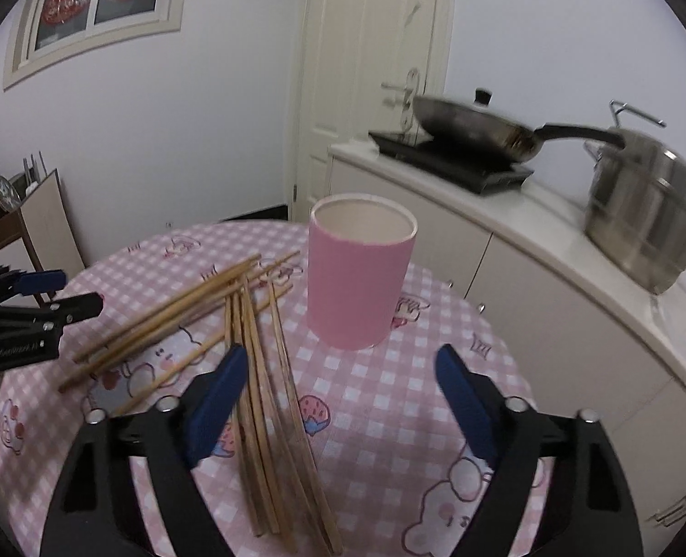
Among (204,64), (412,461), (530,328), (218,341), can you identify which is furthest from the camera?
(204,64)

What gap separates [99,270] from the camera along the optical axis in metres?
0.276

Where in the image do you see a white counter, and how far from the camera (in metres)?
[502, 213], 0.378 metres

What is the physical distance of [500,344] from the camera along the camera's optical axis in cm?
25.7

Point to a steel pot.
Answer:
[648,218]

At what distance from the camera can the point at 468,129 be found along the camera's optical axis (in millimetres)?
435

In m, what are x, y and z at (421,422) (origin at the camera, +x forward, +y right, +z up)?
(0.189, 0.060, -0.110)

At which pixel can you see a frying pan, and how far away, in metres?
(474, 122), 0.414 metres

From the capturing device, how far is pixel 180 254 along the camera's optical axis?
1.064 feet

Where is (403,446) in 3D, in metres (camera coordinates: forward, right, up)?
(0.173, 0.043, -0.120)

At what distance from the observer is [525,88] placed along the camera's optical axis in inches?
21.35

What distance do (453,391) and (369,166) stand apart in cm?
48.5

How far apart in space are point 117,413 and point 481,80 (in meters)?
1.061

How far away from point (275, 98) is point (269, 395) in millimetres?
1642

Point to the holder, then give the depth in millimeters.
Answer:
(358,277), 192 millimeters

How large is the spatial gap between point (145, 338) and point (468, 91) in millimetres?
996

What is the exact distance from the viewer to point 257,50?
43.50 inches

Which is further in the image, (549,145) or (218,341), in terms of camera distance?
(549,145)

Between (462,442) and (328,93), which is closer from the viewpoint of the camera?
(462,442)

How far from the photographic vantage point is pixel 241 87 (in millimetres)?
1197

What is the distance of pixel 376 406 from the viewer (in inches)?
7.85
